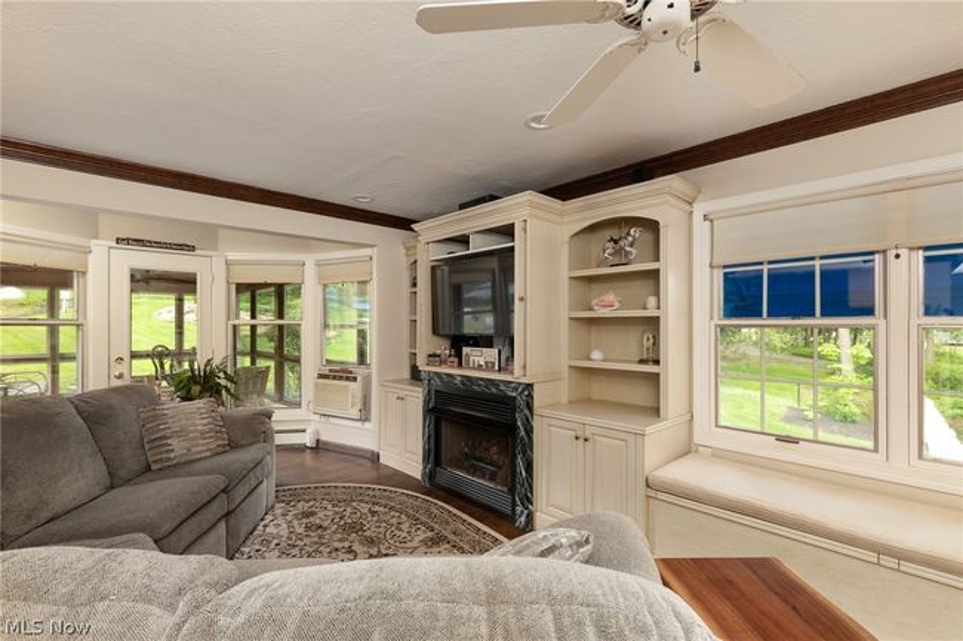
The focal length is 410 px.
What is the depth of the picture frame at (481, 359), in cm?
318.4
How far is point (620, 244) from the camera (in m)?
2.90
